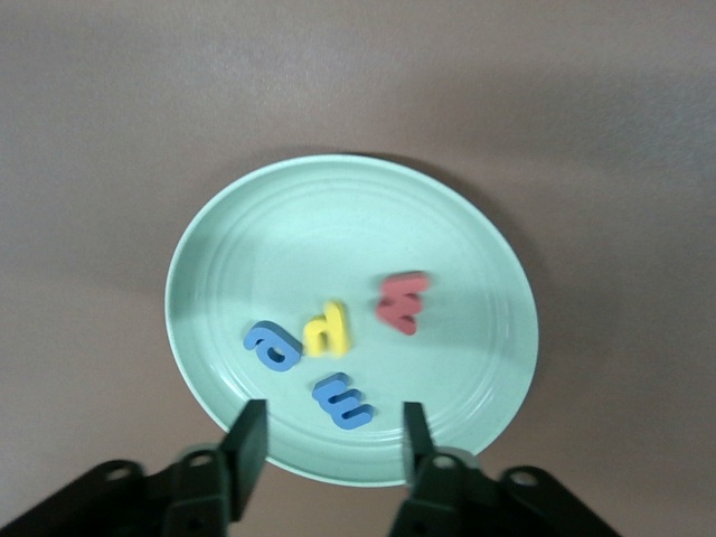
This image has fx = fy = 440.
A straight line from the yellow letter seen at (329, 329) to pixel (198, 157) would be 12 centimetres long.
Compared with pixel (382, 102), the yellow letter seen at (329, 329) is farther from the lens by 4 centimetres.
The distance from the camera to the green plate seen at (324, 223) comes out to 23 centimetres.
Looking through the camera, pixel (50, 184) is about 25 centimetres away.
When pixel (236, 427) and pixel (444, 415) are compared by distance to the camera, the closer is pixel (236, 427).
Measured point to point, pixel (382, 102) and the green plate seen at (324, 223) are 7 centimetres apart.
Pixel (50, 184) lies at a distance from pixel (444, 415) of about 27 centimetres.
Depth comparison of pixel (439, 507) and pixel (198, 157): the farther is pixel (198, 157).
